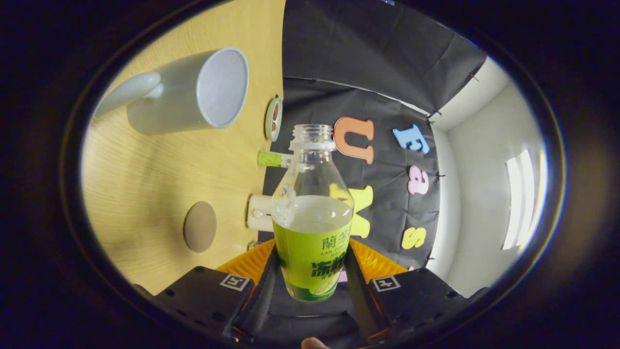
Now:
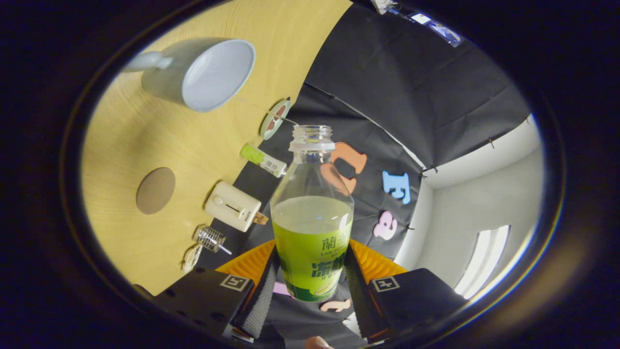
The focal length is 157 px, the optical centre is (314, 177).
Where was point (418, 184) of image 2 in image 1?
[429, 131]
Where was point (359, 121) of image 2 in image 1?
[349, 93]
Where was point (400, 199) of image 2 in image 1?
[419, 150]
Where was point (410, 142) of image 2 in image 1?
[405, 96]
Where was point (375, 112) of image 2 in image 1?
[359, 80]
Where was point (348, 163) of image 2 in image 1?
[358, 133]
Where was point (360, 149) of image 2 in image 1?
[363, 117]
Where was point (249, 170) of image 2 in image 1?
[272, 175]
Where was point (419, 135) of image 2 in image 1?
[409, 87]
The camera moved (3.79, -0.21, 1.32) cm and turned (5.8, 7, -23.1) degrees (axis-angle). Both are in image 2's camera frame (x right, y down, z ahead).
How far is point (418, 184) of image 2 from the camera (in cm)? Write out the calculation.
Match in image 1: (429, 131)
Lens distortion: too large to triangulate
Estimated depth ≈ 119.8 cm
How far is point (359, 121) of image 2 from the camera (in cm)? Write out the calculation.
Match in image 1: (349, 93)
Lens distortion: too large to triangulate
Estimated depth ≈ 96.6 cm
